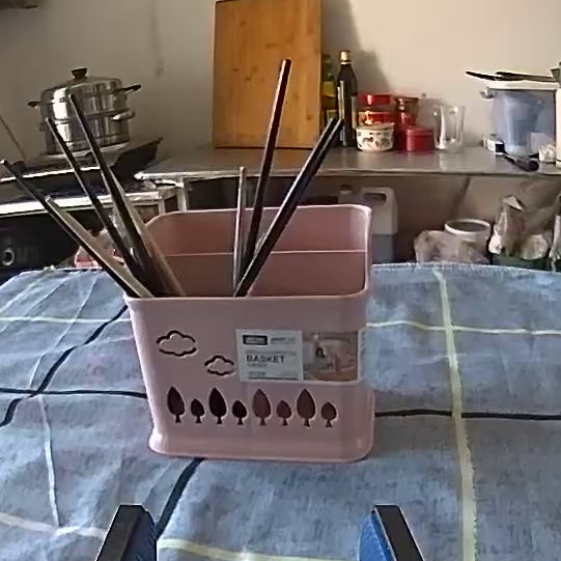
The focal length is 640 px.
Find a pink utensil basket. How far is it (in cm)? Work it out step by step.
Location: (265, 372)
Opposite edges: (135, 336), (363, 332)
Apparent size = sqrt((363 - 135)^2 + (336 - 332)^2) = 228 px
Actual size ≈ 13.9 cm
Distance = focal length * actual size / apparent size = 640 * 13.9 / 228 = 39.0 cm
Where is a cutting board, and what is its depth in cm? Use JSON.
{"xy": [259, 30], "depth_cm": 158.8}
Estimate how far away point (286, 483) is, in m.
0.376
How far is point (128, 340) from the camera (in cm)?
58.1
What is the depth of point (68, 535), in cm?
34.5
